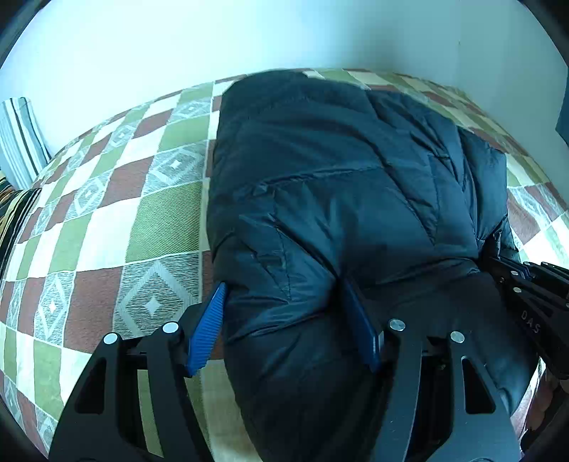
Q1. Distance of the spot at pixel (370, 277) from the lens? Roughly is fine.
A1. 116 mm or so.

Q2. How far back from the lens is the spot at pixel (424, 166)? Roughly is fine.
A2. The spot at pixel (424, 166) sits about 119 mm away.

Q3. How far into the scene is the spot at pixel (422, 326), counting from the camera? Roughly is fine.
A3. 99 mm or so.

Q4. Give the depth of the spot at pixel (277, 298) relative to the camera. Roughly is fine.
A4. Close to 102 mm.

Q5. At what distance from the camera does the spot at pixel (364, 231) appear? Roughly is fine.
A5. Its depth is about 114 mm.

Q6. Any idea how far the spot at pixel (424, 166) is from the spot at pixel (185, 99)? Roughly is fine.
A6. The distance is about 580 mm.

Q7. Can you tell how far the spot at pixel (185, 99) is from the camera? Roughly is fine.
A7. 464 mm or so.

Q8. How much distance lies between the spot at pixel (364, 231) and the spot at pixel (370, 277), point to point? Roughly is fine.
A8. Just about 27 mm.

